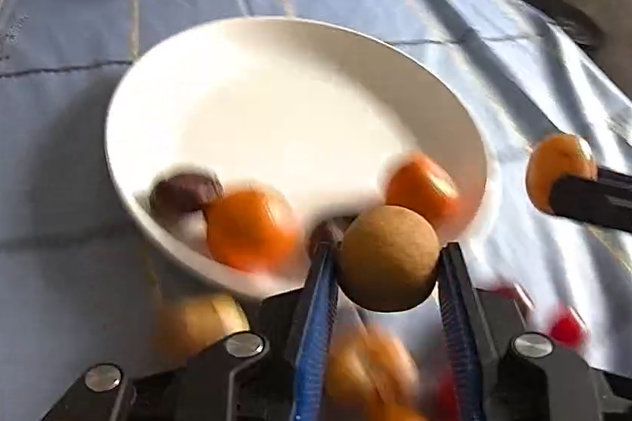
<question>Measure the width of the small brown fruit seen at (391, 247) from the image.</question>
<answer>2.5cm</answer>
<question>I'm trying to figure out if the small brown fruit seen at (391, 247) or the white oval plate is closer to the camera. Which?</question>
<answer>the small brown fruit</answer>
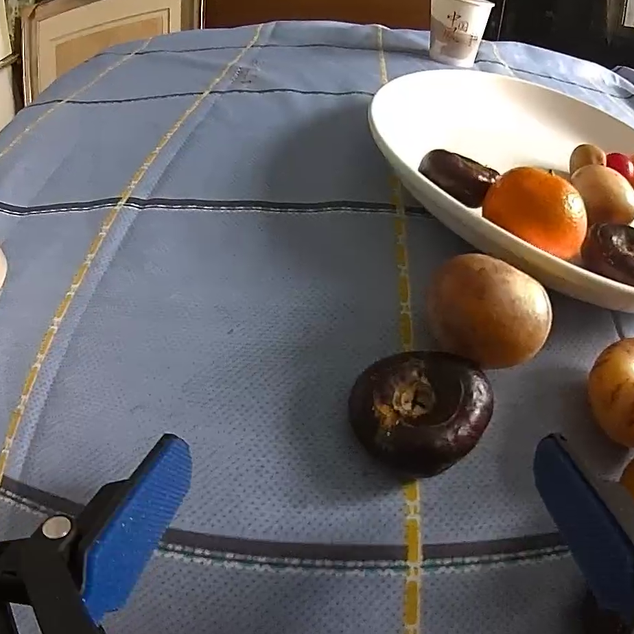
<question>I'm trying to figure out if the plate or the dark purple-brown fruit seen at (419, 409) is closer to the camera. Which?</question>
<answer>the dark purple-brown fruit</answer>
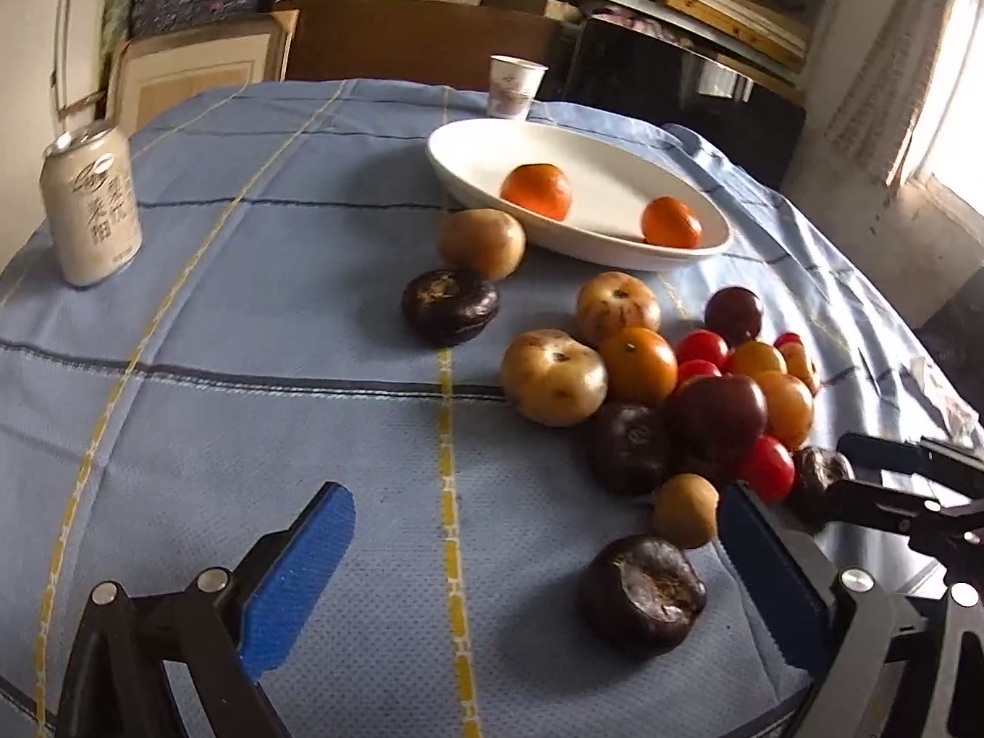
<question>I'm trying to figure out if the small tan round fruit seen at (486, 240) or the paper cup is closer to the camera. Which?</question>
<answer>the small tan round fruit</answer>
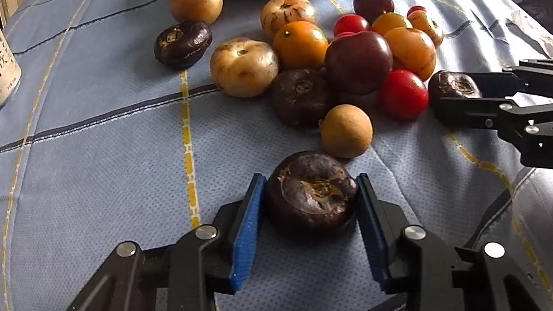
<question>I'm trying to figure out if the dark fruit seen at (309, 191) or the small tan round fruit seen at (346, 127) is closer to the camera. Which?</question>
<answer>the dark fruit</answer>
